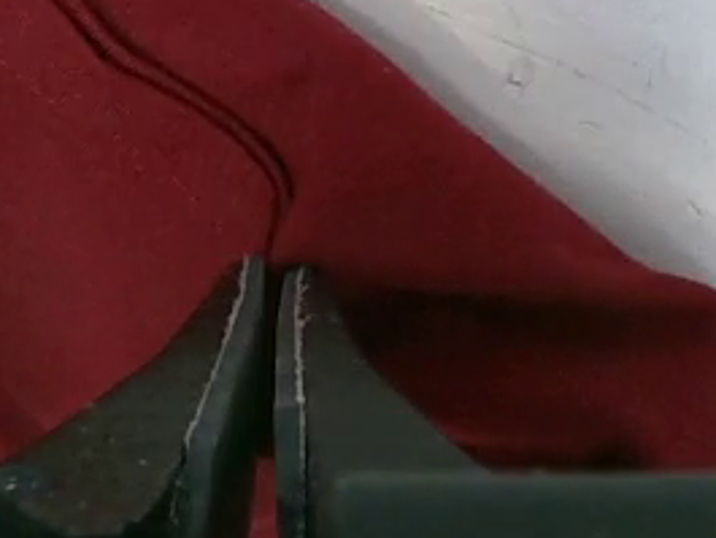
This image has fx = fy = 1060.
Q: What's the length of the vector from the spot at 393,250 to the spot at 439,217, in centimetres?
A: About 0.9 centimetres apart.
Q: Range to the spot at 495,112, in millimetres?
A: The camera is 158 millimetres from the spot at 495,112.
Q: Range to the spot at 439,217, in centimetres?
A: I'd estimate 15.6 centimetres.
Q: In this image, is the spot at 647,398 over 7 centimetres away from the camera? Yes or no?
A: yes
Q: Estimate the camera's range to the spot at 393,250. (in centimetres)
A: I'd say 15.9 centimetres.
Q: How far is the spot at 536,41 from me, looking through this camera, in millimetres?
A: Looks like 149 millimetres.
